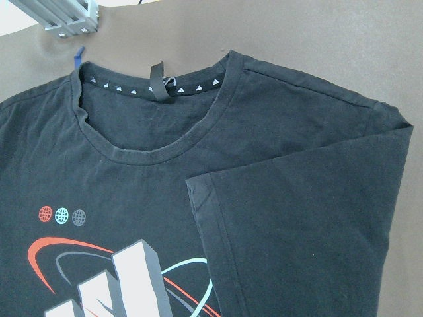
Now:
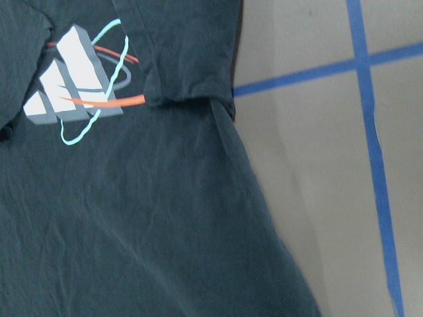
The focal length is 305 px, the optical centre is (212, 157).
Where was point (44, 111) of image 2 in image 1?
out of view
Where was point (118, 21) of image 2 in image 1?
[204, 260]
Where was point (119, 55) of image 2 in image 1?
[196, 302]
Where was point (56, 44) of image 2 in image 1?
[112, 254]
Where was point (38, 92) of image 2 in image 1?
[71, 302]
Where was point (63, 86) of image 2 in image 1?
[110, 309]
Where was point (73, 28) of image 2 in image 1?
[140, 244]
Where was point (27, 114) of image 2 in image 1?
out of view
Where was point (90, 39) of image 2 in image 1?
[161, 267]
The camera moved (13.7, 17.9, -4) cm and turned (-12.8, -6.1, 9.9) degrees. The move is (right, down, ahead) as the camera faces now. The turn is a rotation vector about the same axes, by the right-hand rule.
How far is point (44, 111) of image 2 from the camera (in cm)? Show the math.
In image 1: out of view, so can't triangulate
Depth: about 39.1 cm
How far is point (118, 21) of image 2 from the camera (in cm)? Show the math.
In image 1: (204, 260)
Lens distortion: small
Without the rotation = (204, 260) rotated by (12.8, 6.1, -9.9) degrees = (247, 186)
Shift in y = 186 - 21 = 165 px
Pixels from centre = 186 - 157 = 29 px
Depth = (focal length * move down - pixels from centre * move ahead) / shift = (305 * 17.9 - 29 * (-4)) / 165 = (5459.5 - (-116)) / 165 = 5575.5 / 165 = 33.8 cm
